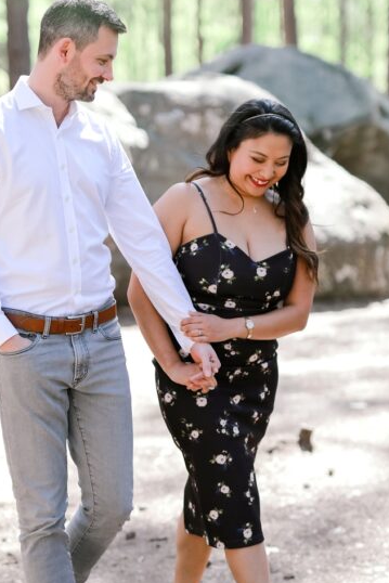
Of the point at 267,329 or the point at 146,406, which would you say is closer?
the point at 267,329

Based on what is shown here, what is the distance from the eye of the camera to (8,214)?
3202mm

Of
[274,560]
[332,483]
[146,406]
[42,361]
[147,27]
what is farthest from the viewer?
[147,27]

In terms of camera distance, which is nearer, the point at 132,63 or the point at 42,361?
the point at 42,361

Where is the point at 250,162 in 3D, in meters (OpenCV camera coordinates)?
(0.18, -0.41, 3.43)

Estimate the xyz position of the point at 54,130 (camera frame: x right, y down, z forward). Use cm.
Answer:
(-42, -48, 325)

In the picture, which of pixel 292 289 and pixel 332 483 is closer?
pixel 292 289

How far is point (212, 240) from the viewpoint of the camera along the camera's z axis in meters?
3.47

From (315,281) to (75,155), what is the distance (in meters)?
0.90

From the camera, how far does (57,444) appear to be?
3289mm

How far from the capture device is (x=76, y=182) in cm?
329

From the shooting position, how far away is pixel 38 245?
3.22 meters

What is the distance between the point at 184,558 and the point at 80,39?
1.77m

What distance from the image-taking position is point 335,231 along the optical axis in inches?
415

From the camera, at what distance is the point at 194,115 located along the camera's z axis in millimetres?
10911

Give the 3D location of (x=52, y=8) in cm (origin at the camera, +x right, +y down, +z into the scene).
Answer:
(-42, -83, 318)

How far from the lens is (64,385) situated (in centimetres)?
326

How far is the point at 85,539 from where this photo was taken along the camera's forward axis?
3515 millimetres

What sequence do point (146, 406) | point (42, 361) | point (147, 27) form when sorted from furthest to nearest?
point (147, 27) > point (146, 406) > point (42, 361)

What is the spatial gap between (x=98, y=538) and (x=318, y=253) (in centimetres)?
117

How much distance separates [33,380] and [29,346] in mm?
105

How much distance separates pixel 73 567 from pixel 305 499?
2.12 metres

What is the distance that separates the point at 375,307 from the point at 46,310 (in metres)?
7.51
